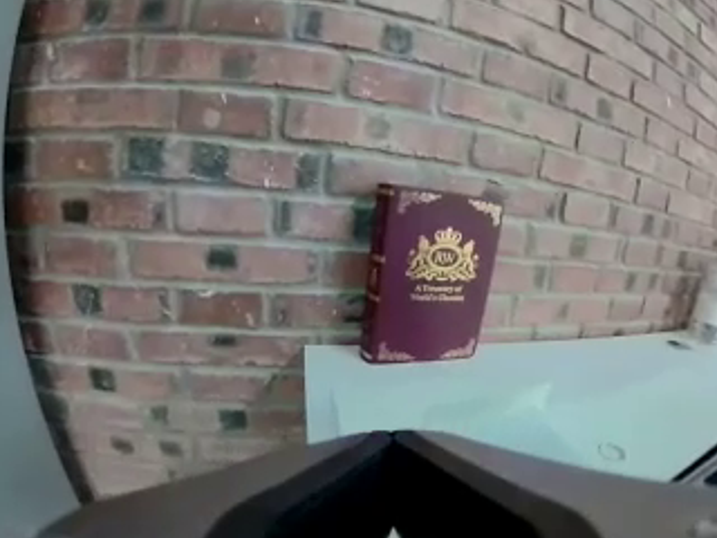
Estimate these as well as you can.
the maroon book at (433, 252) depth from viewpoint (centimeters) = 39.5
